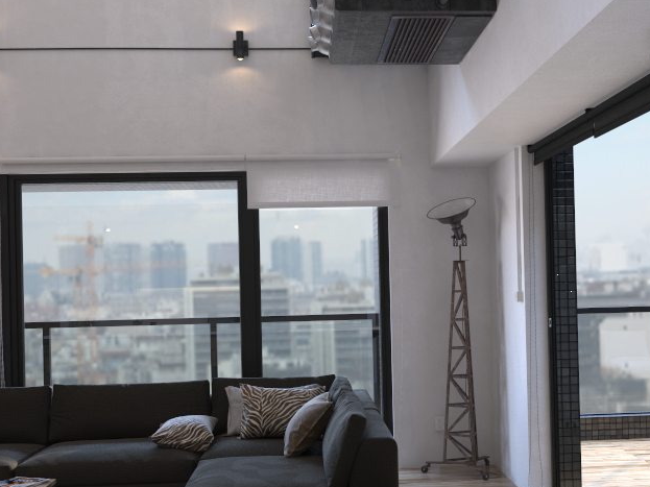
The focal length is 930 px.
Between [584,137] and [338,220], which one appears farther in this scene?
[338,220]

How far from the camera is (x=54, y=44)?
6307mm

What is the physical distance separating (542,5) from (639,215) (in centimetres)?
4037

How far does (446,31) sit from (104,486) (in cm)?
295

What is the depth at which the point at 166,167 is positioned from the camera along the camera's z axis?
6.27 meters

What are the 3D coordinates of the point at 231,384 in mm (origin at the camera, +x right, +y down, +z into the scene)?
(-582, 876, 5764)

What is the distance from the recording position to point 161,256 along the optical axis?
250 inches

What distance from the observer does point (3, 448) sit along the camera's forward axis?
5382 mm

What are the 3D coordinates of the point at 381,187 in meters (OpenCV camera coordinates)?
(0.39, -0.38, 6.31)

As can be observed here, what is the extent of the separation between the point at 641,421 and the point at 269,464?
3.93 metres

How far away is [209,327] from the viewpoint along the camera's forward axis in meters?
6.33

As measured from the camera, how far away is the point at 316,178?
6.30m

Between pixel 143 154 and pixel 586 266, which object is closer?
pixel 143 154

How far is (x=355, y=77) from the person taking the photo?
20.8ft

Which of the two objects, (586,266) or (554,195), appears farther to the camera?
(586,266)

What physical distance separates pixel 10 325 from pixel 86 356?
52 centimetres

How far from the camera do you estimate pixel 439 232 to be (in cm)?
631

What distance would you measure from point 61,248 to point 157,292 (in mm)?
701

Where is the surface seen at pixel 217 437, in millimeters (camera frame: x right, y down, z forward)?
(-648, 1173, 5596)

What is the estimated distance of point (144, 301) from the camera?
20.8 ft

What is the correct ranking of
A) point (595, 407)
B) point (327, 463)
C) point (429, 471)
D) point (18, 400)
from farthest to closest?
point (595, 407)
point (429, 471)
point (18, 400)
point (327, 463)

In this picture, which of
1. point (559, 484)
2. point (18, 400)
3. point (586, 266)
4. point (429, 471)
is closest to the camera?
point (559, 484)

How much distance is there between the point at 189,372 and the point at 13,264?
1369 mm
